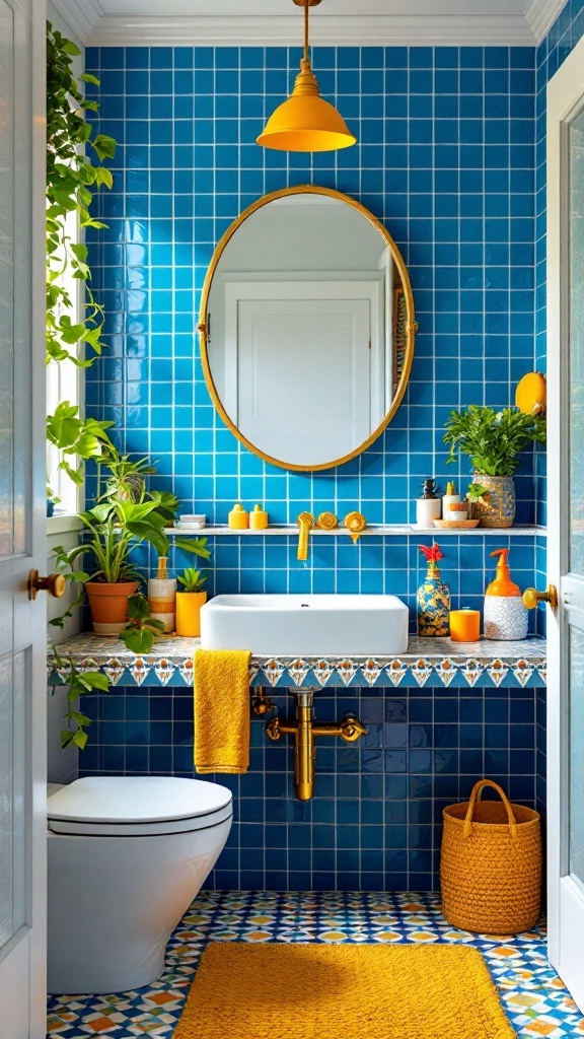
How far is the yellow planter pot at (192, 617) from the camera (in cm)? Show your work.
Edges: (191, 592), (190, 637)
Real span: about 14.1 cm
Span in pixels = sqrt((191 - 190)^2 + (637 - 592)^2) = 45 px
Focal length: about 1080 px
Depth = focal length * real span / span in pixels = 1080 * 14.1 / 45 = 338.4 cm
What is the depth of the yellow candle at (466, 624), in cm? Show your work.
Edges: (465, 609), (464, 643)
Real span: about 10.2 cm
Span in pixels = sqrt((465 - 464)^2 + (643 - 609)^2) = 34 px
Depth = focal length * real span / span in pixels = 1080 * 10.2 / 34 = 324.0 cm
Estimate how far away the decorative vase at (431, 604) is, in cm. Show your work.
Edges: (433, 562), (433, 636)
Real span: about 23.1 cm
Span in pixels = 636 - 562 = 74 px
Depth = focal length * real span / span in pixels = 1080 * 23.1 / 74 = 337.1 cm
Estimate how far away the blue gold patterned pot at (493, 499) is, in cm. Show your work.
Edges: (493, 476), (494, 528)
Real span: about 16.1 cm
Span in pixels = sqrt((494 - 493)^2 + (528 - 476)^2) = 52 px
Depth = focal length * real span / span in pixels = 1080 * 16.1 / 52 = 334.4 cm
